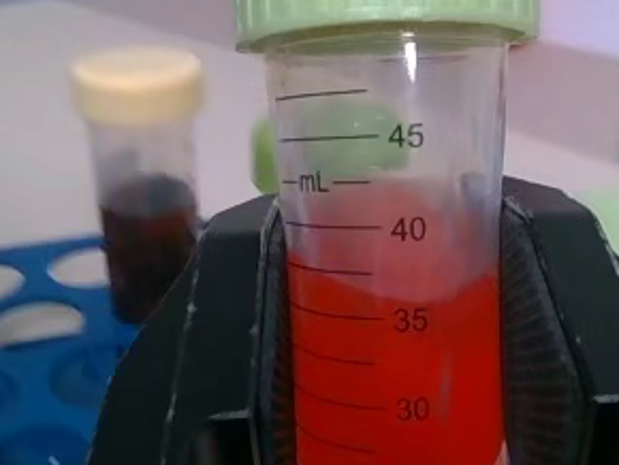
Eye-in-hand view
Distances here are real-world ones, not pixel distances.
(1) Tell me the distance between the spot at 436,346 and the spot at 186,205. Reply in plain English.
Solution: From the spot at 436,346 to the spot at 186,205 it is 0.159 meters.
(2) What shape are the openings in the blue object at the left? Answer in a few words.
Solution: Round holes
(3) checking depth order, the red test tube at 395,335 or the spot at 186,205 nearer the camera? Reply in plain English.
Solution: Depth-wise, of the red test tube at 395,335 and the spot at 186,205, the nearer is the red test tube at 395,335.
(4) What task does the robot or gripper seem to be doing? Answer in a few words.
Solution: Holding a tube of liquid
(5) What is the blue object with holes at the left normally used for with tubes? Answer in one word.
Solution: Holding
